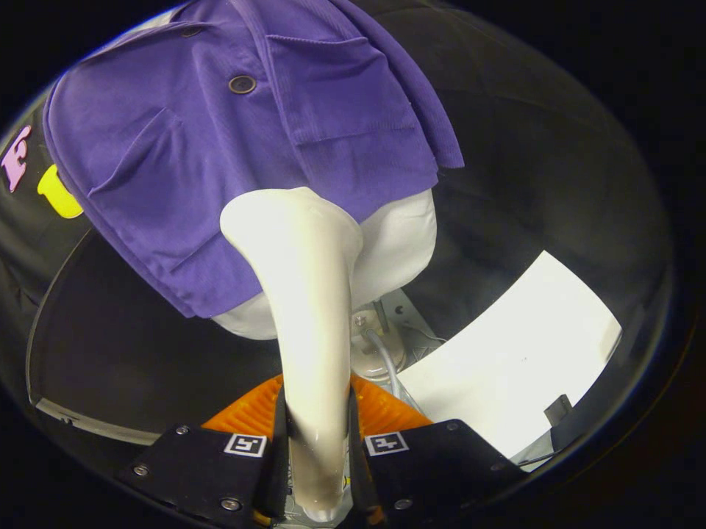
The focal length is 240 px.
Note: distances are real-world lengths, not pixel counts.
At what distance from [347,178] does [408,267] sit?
6.15 inches

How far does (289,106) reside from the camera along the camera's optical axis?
13.5 cm

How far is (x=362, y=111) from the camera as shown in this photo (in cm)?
17.3

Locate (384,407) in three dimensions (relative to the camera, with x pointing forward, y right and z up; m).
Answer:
(0.091, 0.018, -0.074)

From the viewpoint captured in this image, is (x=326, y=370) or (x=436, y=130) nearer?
(x=326, y=370)

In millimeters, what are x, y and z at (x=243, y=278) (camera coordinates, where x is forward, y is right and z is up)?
(210, -103, -15)

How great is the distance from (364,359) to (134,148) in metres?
0.837

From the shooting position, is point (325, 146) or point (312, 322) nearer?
point (312, 322)

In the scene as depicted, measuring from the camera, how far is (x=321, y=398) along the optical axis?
0.093 meters

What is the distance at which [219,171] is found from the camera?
0.511 ft

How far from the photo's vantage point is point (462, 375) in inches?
14.35

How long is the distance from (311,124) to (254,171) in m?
0.062

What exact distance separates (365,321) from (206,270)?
0.695 m

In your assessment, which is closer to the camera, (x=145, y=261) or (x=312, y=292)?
(x=312, y=292)

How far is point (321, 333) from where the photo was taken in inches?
4.07

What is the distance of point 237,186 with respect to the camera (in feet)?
0.534

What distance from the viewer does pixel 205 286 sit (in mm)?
200

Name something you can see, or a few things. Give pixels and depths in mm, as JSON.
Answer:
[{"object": "white mannequin", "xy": [396, 235], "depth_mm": 255}, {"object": "purple jacket", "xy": [219, 132], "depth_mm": 134}, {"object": "steamer", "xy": [307, 308], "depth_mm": 105}]
